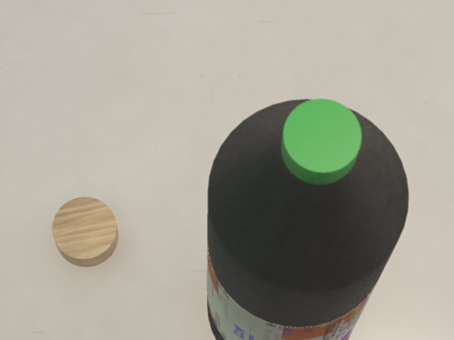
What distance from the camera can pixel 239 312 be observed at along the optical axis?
0.69m

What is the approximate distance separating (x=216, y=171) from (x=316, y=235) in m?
0.06

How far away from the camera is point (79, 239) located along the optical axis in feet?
2.73

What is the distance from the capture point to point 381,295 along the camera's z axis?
0.84 meters

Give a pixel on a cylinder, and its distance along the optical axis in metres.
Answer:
[85, 231], 0.832 metres

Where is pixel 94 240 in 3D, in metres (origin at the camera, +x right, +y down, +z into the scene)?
(-0.077, 0.041, 0.831)

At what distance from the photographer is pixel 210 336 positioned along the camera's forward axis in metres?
0.83

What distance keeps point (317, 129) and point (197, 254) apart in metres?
0.32

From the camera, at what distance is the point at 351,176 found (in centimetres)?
56.7

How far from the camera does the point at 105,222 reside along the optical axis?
32.84 inches

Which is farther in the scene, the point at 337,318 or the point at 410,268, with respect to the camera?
the point at 410,268

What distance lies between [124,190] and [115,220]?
0.106 ft

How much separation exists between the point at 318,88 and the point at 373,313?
14.5 centimetres

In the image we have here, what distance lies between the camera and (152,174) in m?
0.86

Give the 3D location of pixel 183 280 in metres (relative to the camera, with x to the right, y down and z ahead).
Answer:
(-0.026, 0.066, 0.845)

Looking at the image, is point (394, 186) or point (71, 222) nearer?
point (394, 186)

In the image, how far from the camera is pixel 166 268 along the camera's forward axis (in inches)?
33.35

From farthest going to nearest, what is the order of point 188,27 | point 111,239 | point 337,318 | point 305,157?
point 188,27, point 111,239, point 337,318, point 305,157
